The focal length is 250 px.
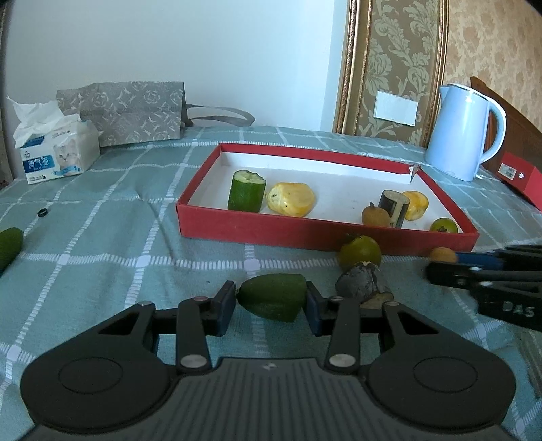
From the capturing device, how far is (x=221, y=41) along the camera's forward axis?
0.596 metres

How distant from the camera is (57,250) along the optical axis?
18.4 cm

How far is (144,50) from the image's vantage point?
56.1cm

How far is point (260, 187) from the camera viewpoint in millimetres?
249

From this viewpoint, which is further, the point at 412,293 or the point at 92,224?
the point at 92,224

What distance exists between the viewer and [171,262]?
0.635ft

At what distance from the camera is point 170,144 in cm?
43.9

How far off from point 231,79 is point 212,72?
6.2 centimetres

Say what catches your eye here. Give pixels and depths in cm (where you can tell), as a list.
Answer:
- tissue pack (56, 154): 28.6 cm
- green round fruit (359, 251): 18.4 cm
- cucumber chunk (247, 190): 24.4 cm
- tray (305, 232): 21.2 cm
- red box (522, 179)
- white kettle (464, 132): 44.8 cm

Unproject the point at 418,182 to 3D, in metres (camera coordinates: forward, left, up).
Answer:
(0.353, -0.239, 0.070)

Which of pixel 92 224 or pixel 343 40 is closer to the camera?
pixel 92 224

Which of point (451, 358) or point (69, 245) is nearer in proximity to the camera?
point (451, 358)

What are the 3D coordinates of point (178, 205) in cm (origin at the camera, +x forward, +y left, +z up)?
(20.4, 7.6, 1.7)

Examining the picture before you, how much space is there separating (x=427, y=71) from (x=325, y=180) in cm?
71.6

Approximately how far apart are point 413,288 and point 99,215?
0.324m

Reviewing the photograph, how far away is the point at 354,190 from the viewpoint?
0.332m

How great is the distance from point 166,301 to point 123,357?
111 millimetres

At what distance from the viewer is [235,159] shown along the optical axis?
365mm
